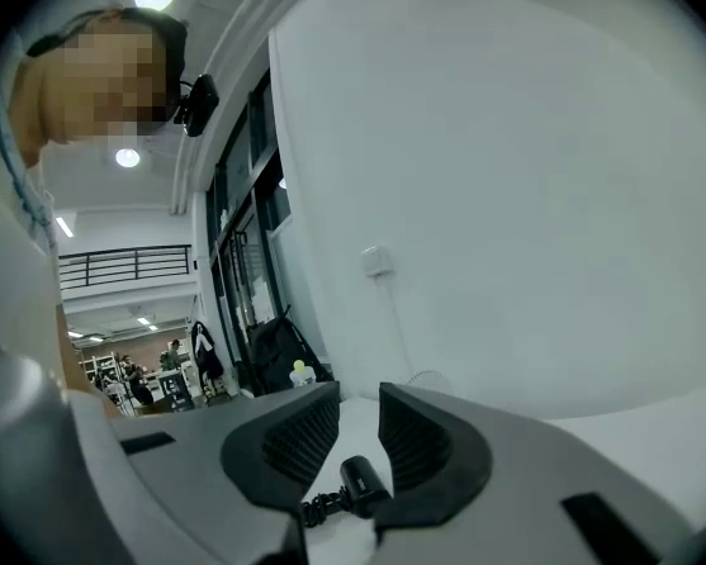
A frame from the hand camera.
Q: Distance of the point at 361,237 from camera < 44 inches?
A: yes
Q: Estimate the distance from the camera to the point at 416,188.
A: Seen from the camera, the point at 416,188 lies at a depth of 20.6 inches.
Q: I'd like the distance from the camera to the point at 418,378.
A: As far as I can tell, the point at 418,378 is 16.3 inches from the camera.
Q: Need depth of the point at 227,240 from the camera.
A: The camera is separated from the point at 227,240 by 102.5 inches.
